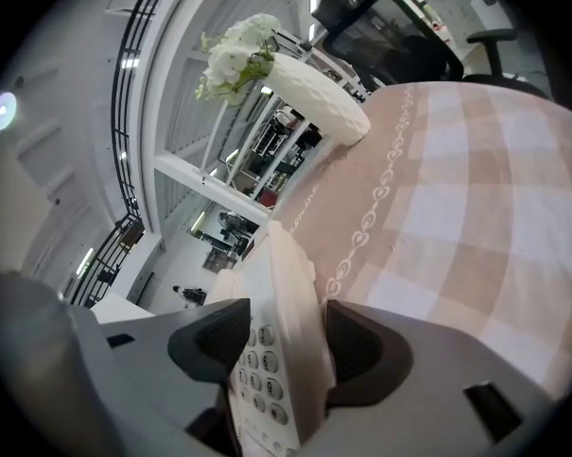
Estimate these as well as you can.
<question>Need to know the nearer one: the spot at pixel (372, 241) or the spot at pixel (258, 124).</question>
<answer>spot at pixel (372, 241)</answer>
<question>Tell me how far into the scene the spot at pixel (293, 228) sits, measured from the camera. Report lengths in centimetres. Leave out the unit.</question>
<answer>26.3</answer>
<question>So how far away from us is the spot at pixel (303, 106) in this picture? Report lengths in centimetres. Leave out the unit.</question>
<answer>17.0</answer>
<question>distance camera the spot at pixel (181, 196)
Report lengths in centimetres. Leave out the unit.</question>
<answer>366.6</answer>
